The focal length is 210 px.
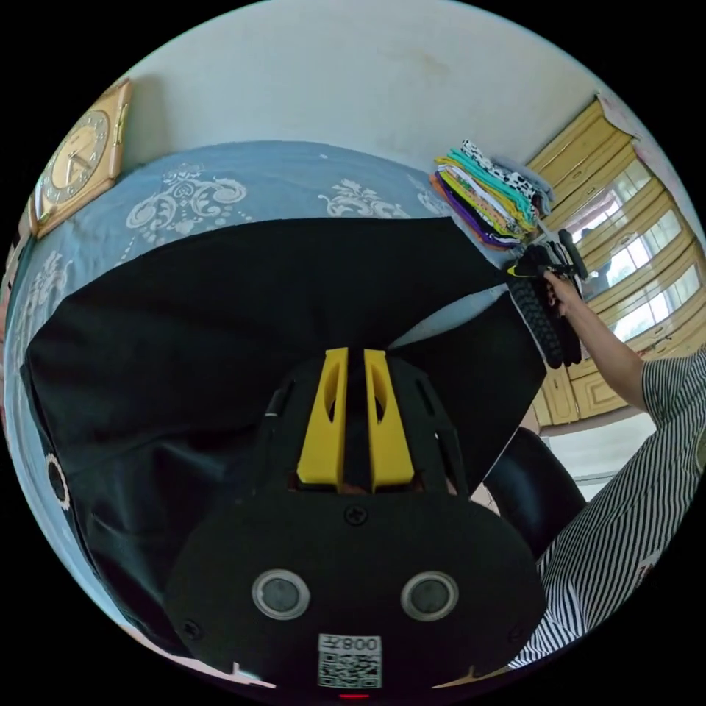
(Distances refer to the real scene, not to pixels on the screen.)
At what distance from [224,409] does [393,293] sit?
0.366 metres

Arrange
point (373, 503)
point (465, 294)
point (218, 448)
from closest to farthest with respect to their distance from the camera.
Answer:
point (373, 503), point (218, 448), point (465, 294)

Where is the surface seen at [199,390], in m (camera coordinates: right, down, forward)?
(-0.204, 0.041, 0.223)

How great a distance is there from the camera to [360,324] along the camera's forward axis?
1.167 feet

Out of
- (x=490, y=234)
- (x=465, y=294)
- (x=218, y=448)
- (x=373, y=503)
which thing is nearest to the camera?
(x=373, y=503)

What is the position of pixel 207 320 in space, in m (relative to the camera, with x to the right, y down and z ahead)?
(-0.219, -0.057, 0.255)

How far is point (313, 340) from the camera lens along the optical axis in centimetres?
31.1

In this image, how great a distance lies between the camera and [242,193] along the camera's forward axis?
364 millimetres

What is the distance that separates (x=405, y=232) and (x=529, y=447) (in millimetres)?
681

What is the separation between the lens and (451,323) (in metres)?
0.460

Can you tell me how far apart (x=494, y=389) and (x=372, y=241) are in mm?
466

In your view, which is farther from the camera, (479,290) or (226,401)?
(479,290)

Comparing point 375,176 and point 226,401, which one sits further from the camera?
point 375,176

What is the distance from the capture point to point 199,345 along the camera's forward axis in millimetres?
241

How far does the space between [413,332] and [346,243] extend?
0.798 feet

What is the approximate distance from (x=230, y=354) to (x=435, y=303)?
1.429ft

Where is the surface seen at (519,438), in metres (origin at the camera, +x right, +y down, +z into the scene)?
(0.434, 0.211, 0.424)

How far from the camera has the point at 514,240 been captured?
2.689 feet

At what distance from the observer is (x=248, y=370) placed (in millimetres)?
259

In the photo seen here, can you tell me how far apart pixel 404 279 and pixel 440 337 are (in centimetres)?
15.2

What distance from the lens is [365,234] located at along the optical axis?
1.476ft

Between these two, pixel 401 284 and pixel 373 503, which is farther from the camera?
pixel 401 284

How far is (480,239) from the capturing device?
2.574 ft
